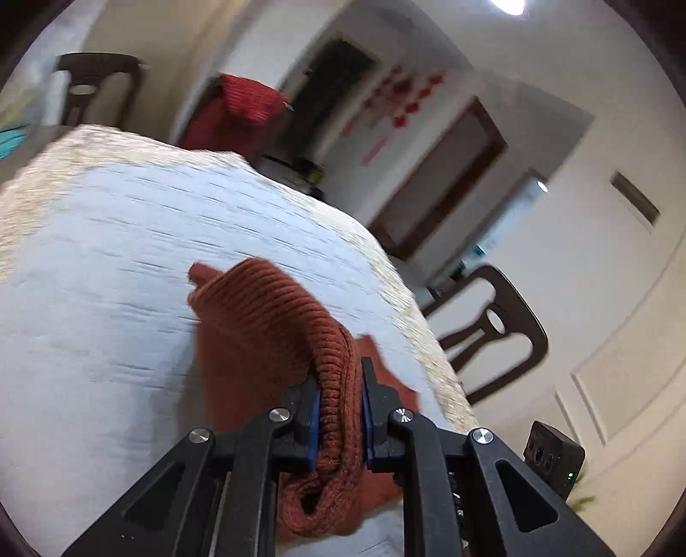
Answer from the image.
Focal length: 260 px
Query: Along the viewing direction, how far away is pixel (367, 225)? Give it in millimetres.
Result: 2635mm.
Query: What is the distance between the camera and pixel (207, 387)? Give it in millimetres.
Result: 189mm.
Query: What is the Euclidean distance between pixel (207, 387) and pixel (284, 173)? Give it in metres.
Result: 3.221m.
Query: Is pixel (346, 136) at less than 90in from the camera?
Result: No.
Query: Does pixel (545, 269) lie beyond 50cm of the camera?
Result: Yes.
